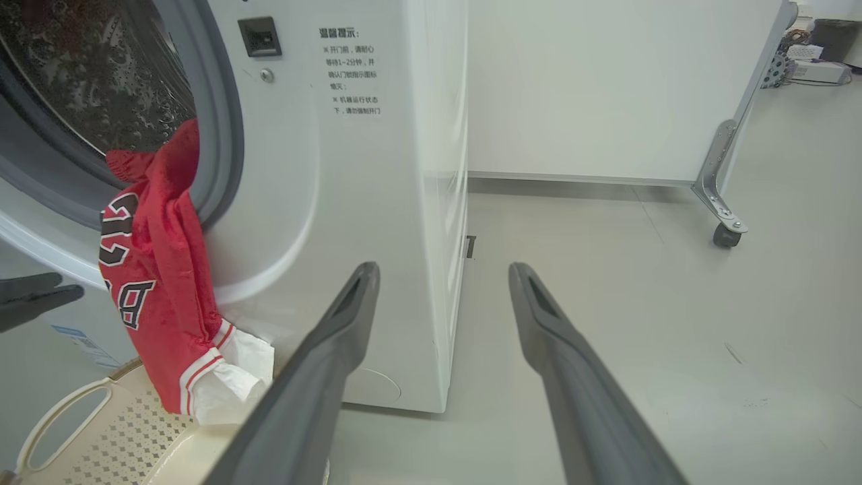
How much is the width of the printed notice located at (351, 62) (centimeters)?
3.1cm.
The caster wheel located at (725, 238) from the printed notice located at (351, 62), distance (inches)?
33.4in.
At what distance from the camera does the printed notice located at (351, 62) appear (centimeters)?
18.2cm.
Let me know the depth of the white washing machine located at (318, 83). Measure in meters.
0.190m.
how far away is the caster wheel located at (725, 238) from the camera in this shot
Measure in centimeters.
68.7cm.
